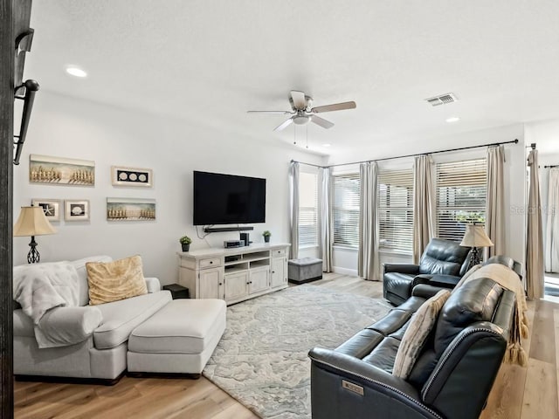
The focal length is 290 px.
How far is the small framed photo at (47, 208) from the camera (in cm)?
330.3
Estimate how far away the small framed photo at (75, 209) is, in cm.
347.9
